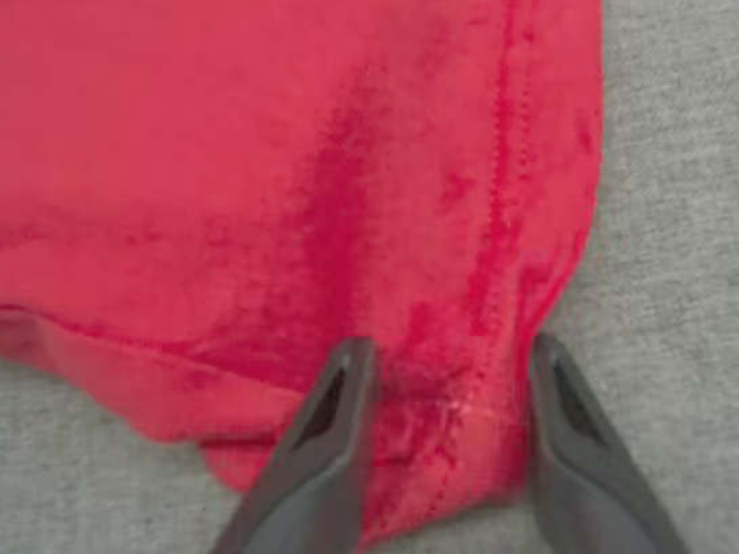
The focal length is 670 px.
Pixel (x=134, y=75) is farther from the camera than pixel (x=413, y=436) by 3.0 cm.
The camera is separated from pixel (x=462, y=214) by 11.3 cm.
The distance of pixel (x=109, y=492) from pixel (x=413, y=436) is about 4.6 cm.
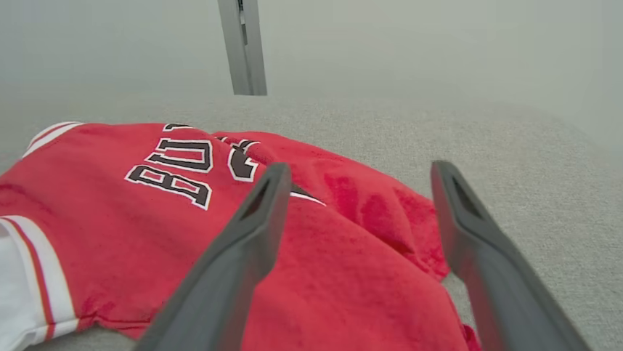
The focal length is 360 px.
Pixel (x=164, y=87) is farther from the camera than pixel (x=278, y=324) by 62.8 cm.
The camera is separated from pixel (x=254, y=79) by 79.6 cm.
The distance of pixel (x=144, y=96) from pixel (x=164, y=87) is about 34.8 cm.
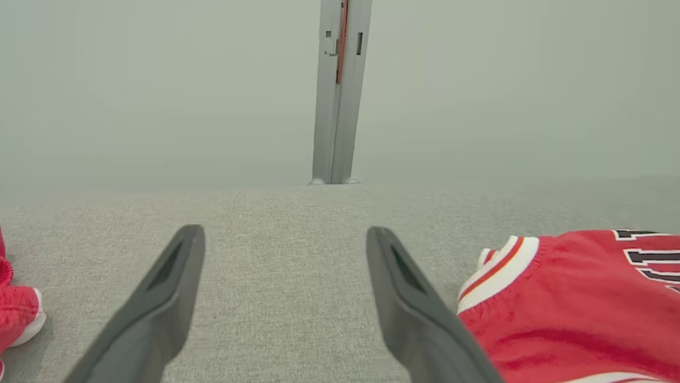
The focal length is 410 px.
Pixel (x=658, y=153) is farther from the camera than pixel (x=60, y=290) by 67.4 cm.
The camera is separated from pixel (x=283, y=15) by 63.7 cm.
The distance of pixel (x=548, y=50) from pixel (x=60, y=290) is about 81.7 cm.
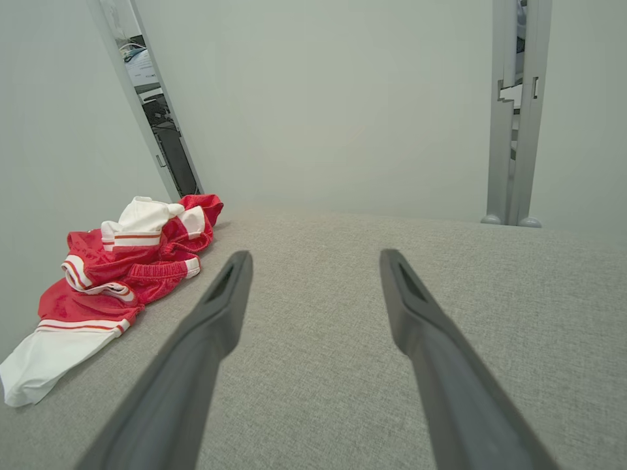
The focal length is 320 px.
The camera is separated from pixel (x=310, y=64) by 73.4 cm.
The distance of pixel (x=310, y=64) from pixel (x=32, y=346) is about 71.9 cm.
